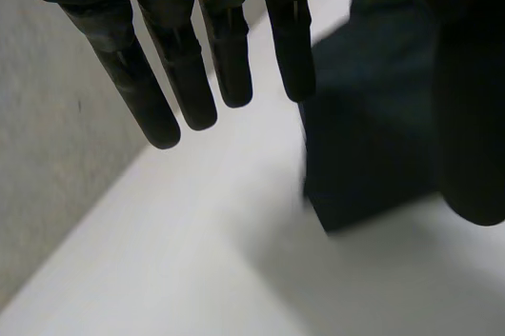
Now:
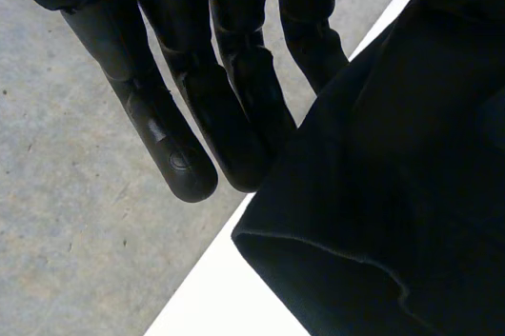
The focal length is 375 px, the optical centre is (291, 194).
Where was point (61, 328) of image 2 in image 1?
[10, 185]
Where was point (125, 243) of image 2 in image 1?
[80, 104]
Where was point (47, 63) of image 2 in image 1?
out of view
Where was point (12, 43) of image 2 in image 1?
out of view
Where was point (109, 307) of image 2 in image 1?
[62, 170]
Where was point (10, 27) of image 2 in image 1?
out of view
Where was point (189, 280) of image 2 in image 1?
[146, 151]
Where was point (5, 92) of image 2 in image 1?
out of view
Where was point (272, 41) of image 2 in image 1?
out of view
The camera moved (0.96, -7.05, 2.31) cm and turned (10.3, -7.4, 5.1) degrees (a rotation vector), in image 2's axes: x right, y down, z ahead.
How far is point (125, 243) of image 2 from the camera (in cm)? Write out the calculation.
Same point in image 1: (80, 104)
Lens distortion: small
Corrected for the turn = (80, 104) rotated by (-10.3, 7.4, -5.1) degrees = (140, 192)
Disparity in y = 192 - 243 = -51 px
Pixels from centre = 192 - 194 = -2 px
Depth = (focal length × move down - pixels from centre × move ahead) / disparity = (375 × (-7.05) - (-2) × 2.31) / (-51) = (-2643.75 - (-4.62)) / (-51) = -2639.13 / (-51) = 51.7 cm
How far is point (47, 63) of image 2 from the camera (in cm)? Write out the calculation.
Same point in image 1: out of view, so can't triangulate
Estimated depth ≈ 45.1 cm
